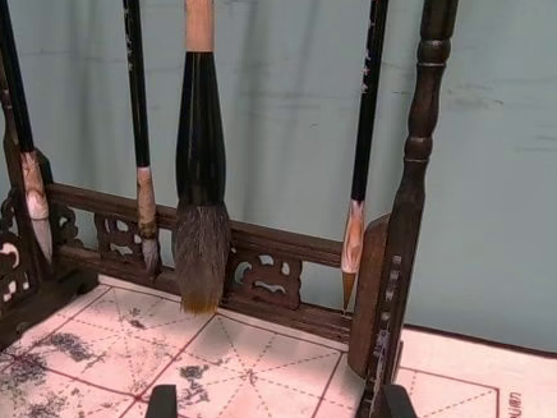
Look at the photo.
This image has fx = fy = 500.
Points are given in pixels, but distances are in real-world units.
The distance from the spot at pixel (268, 335) to the spot at pixel (510, 120) is 210mm.
In this image, the depth of the spot at pixel (69, 141) is roughly 435mm.
The spot at pixel (263, 171) and the spot at pixel (230, 306) are 119mm apart.
The spot at pixel (230, 306) sits 295mm from the camera.
In the depth comparison of the spot at pixel (434, 288) and the spot at pixel (65, 398), the closer one is the spot at pixel (65, 398).
Along the camera's viewing axis, the spot at pixel (263, 171) is 377mm out.
